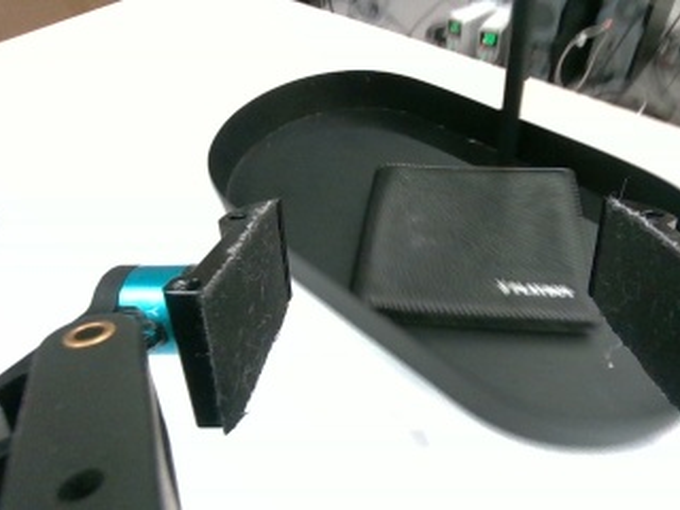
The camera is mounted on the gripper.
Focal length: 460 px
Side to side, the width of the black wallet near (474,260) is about 10.9 cm.
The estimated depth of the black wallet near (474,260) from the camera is 22.0 cm.
